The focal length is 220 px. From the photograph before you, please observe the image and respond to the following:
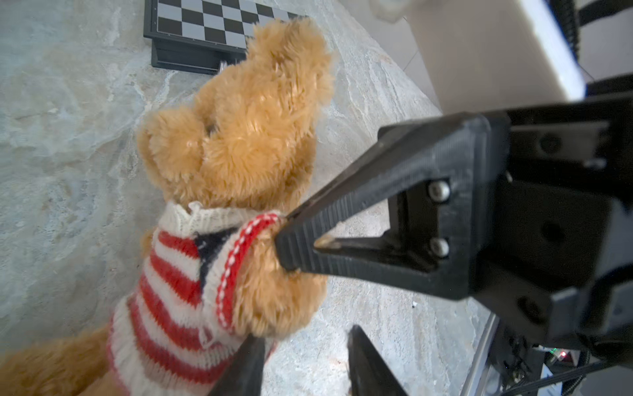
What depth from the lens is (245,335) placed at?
0.292ft

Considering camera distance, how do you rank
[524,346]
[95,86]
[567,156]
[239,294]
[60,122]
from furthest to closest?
1. [524,346]
2. [95,86]
3. [60,122]
4. [239,294]
5. [567,156]

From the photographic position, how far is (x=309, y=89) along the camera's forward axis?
122 mm

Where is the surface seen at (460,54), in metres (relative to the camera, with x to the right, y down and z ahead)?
(0.061, -0.057, 0.086)

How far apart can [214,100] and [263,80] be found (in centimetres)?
3.1

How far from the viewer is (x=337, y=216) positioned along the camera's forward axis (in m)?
0.082

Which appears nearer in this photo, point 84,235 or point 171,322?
point 171,322

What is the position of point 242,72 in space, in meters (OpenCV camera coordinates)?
(-0.036, -0.074, 0.126)

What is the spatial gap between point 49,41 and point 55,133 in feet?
0.432

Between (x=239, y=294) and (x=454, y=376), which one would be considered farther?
(x=454, y=376)

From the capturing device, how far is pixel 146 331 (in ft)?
0.388

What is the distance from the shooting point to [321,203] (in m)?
0.086

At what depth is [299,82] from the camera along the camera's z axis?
0.120 meters

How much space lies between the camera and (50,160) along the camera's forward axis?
0.734 feet

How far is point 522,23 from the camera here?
0.218ft

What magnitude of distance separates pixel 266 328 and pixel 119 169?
0.846ft

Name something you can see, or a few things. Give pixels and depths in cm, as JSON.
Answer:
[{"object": "fluffy golden-tan plush teddy bear", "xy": [240, 137], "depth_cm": 11.9}, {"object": "red-and-white striped knit sweater", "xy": [171, 274], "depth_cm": 11.1}]

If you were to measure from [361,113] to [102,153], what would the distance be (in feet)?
1.269
